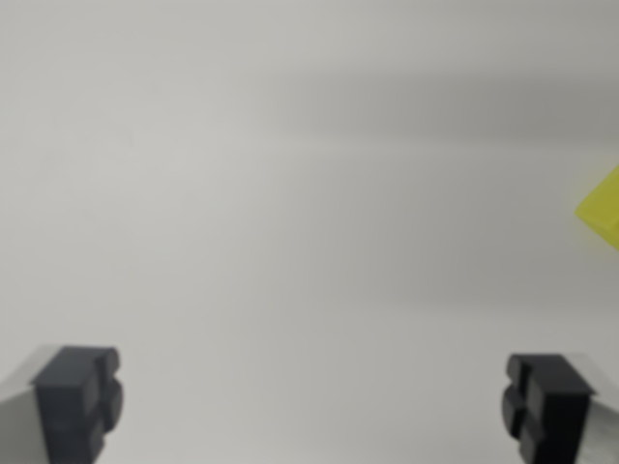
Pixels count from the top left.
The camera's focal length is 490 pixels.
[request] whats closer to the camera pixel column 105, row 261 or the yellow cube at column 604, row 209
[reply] The nearer one is the yellow cube at column 604, row 209.
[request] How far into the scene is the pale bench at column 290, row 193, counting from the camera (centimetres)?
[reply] 41.5 centimetres or so.
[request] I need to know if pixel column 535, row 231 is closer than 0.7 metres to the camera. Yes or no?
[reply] yes
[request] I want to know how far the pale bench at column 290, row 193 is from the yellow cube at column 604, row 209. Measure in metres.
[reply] They're about 0.243 metres apart.
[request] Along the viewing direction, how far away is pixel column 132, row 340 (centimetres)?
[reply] That's 45.0 centimetres.
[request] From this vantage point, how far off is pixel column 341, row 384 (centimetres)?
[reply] Somewhere near 45.7 centimetres.
